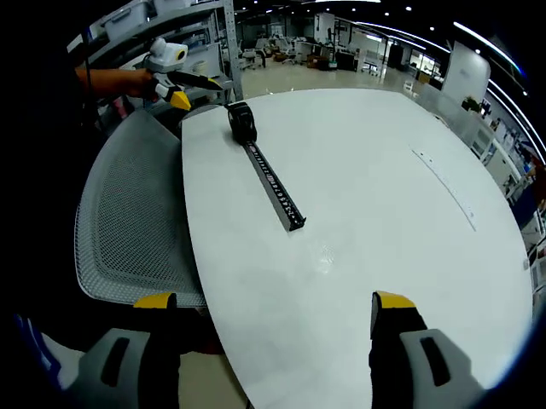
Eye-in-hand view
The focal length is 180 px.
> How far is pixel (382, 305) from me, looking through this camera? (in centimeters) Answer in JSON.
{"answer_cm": 8.1}
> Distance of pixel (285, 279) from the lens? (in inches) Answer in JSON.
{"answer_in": 9.0}
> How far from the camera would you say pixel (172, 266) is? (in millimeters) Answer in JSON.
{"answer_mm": 223}
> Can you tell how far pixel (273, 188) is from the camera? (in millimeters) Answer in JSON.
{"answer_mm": 299}
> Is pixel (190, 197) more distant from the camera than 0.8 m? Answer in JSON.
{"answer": false}
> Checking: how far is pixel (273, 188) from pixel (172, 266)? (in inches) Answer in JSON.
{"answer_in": 8.0}
